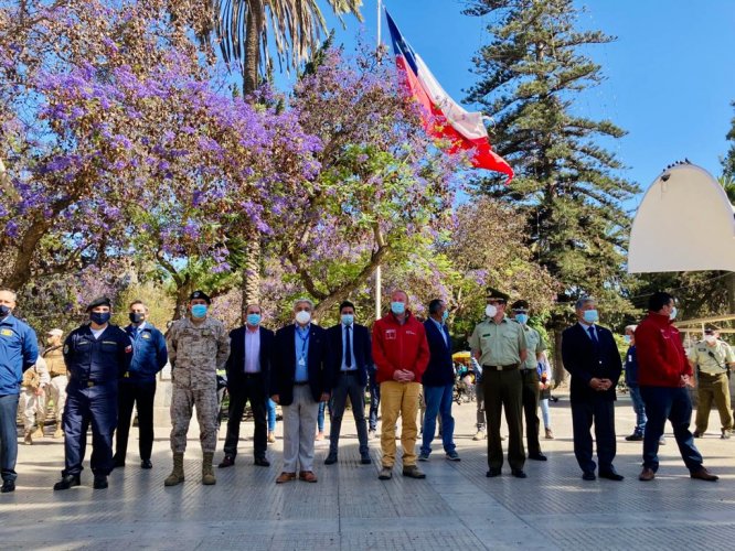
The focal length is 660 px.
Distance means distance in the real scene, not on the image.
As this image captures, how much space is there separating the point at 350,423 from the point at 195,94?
22.4 feet

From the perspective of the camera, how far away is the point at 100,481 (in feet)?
21.7

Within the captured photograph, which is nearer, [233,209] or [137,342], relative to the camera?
[137,342]

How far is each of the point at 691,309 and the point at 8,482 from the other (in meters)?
33.6

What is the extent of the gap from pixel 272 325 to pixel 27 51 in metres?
18.4

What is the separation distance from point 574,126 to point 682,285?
10356 mm

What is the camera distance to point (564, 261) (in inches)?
1352

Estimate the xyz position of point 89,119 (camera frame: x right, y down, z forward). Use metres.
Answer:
(-3.89, -2.19, 9.30)

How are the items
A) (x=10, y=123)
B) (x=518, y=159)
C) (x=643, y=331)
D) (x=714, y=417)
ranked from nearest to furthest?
(x=643, y=331)
(x=10, y=123)
(x=714, y=417)
(x=518, y=159)

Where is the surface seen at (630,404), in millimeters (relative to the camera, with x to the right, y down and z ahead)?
(7472, 3681, 18844)

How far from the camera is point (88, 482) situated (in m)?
7.01

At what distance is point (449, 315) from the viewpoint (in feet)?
88.3

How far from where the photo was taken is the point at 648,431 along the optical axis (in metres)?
6.89

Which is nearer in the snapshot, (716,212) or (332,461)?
(332,461)

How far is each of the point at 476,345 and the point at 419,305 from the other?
1582cm

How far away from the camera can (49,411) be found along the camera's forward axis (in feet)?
51.1

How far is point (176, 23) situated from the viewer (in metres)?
10.9

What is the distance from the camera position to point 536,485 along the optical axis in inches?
258

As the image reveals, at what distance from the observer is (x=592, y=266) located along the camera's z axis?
115 feet

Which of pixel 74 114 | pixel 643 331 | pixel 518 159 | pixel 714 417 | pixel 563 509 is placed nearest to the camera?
pixel 563 509

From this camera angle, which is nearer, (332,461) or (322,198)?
(332,461)

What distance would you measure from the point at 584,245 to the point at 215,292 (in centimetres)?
2152

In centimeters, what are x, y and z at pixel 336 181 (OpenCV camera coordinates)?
(-74, -223, 1566)
